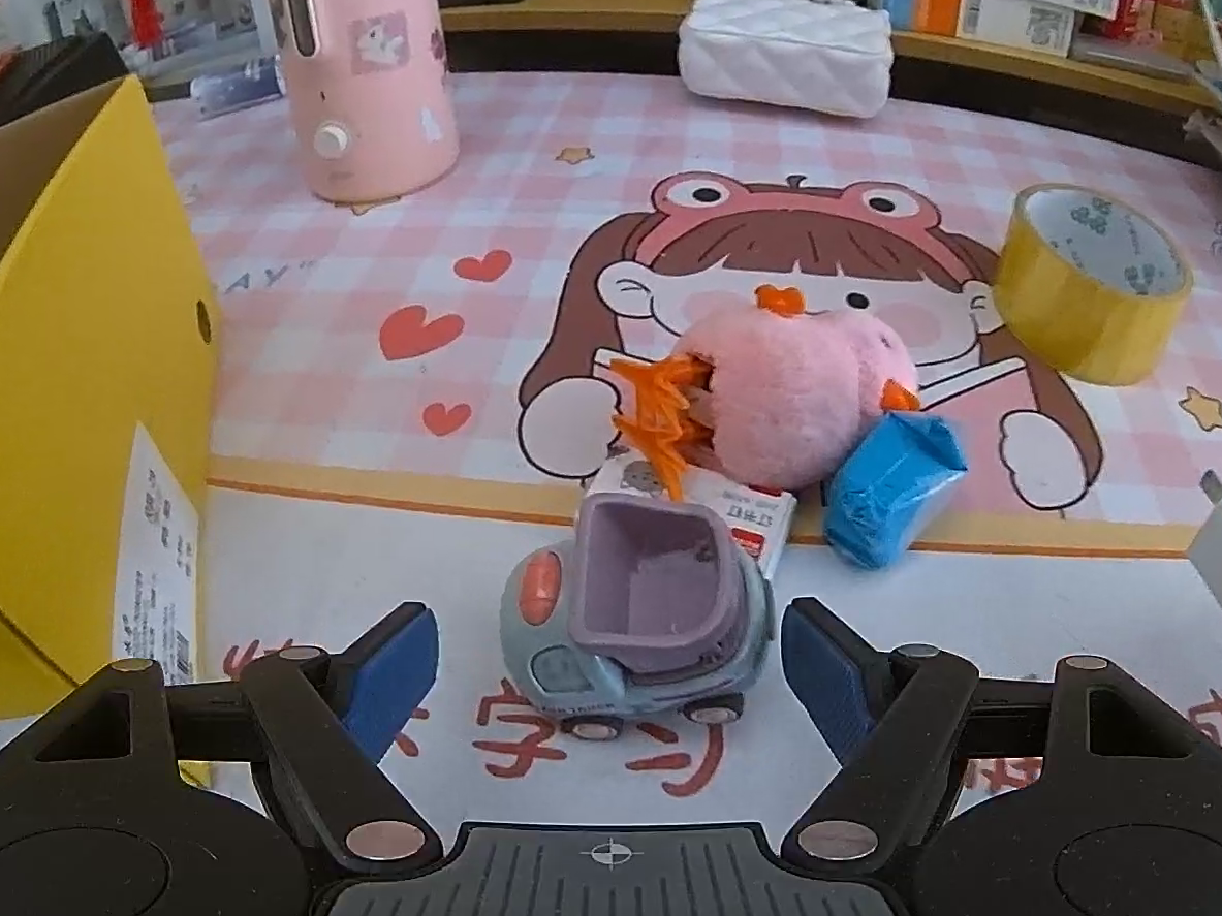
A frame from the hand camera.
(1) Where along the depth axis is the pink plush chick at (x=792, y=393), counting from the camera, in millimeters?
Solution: 194 millimeters
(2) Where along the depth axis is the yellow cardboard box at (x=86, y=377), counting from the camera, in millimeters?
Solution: 156 millimeters
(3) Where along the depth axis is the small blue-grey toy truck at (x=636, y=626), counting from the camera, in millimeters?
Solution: 153 millimeters
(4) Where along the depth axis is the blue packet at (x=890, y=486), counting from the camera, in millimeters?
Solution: 188 millimeters
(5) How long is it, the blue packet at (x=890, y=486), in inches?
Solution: 2 inches
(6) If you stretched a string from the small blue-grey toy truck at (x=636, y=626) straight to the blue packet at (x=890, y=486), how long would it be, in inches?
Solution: 3 inches
